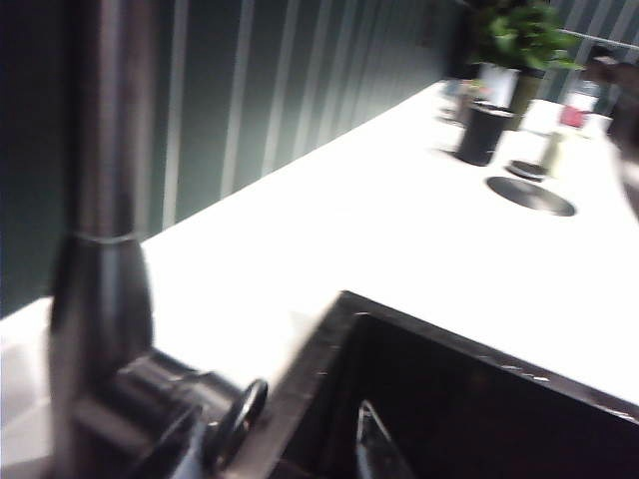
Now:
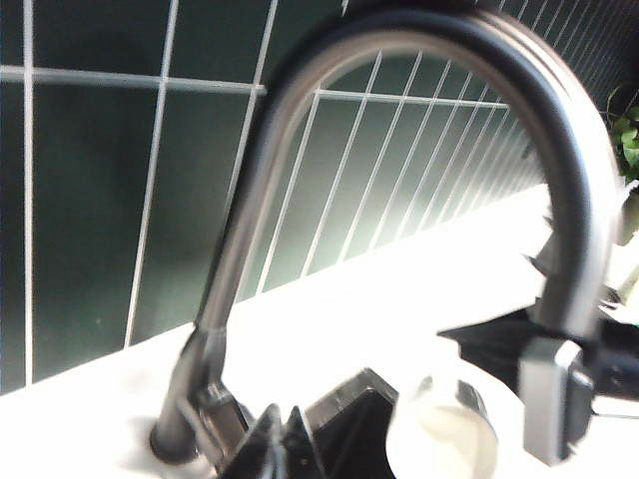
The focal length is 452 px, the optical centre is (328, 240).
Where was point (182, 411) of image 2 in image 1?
[89, 425]
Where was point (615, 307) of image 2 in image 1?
[542, 179]
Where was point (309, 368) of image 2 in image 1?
[273, 314]
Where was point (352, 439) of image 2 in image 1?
[351, 388]
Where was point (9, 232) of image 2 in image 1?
out of view
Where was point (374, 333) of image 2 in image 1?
[335, 253]
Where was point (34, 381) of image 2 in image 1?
out of view
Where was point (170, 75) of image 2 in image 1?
out of view
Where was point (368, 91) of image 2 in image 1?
out of view
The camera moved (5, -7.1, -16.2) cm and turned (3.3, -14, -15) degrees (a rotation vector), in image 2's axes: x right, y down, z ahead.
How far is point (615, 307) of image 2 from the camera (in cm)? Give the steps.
In image 1: (542, 179)
Lens distortion: small
With the camera's turn undone = (542, 179) rotated by (-3.3, 14, 15) degrees = (703, 280)
Disparity in x = 703 - 615 = 88 px
Pixels from centre = 703 - 328 = 375 px
Depth = (focal length * move right - pixels from centre * move ahead) / disparity = (452 * 5 - 375 * (-16.2)) / 88 = (2260 - (-6075)) / 88 = 8335 / 88 = 94.7 cm
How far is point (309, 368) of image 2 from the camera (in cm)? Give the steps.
In image 1: (273, 314)
Lens distortion: small
With the camera's turn undone = (273, 314) rotated by (-3.3, 14, 15) degrees = (362, 338)
Disparity in x = 362 - 309 = 53 px
Pixels from centre = 362 - 328 = 34 px
Depth = (focal length * move right - pixels from centre * move ahead) / disparity = (452 * 5 - 34 * (-16.2)) / 53 = (2260 - (-550.8)) / 53 = 2810.8 / 53 = 53.0 cm
